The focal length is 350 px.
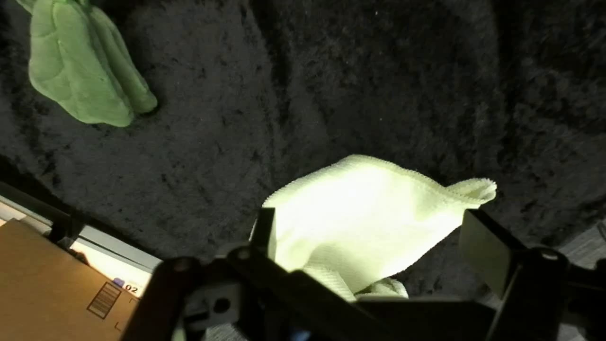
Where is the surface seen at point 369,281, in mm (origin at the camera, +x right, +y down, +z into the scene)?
(53, 89, 286)

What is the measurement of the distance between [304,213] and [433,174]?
0.112 meters

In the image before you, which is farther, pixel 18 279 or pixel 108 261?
pixel 108 261

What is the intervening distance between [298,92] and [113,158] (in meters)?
0.155

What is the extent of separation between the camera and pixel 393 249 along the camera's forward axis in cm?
28.1

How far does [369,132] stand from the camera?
272 millimetres

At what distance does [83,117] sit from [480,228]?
23.4cm

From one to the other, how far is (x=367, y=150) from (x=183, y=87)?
0.488 ft

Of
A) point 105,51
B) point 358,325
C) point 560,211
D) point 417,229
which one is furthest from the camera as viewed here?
point 560,211

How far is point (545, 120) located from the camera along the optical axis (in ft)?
0.890

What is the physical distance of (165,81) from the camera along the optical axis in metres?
0.255

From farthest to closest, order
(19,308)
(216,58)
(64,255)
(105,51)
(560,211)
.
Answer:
(64,255)
(19,308)
(560,211)
(216,58)
(105,51)

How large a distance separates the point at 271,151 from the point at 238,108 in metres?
0.042

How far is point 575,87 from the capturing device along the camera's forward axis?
0.262 m

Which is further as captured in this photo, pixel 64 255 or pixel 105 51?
pixel 64 255

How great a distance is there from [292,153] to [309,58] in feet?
0.241

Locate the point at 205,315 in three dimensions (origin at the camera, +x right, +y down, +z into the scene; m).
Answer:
(-0.032, 0.046, 0.112)

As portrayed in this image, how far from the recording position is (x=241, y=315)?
0.382ft

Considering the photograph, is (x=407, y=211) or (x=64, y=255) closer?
(x=407, y=211)

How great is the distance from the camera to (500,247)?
13.0 cm

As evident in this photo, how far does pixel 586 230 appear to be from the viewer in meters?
0.309

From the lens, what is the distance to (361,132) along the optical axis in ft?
0.893

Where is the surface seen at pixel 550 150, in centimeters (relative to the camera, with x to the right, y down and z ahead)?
(19.9, -1.8, 28.1)
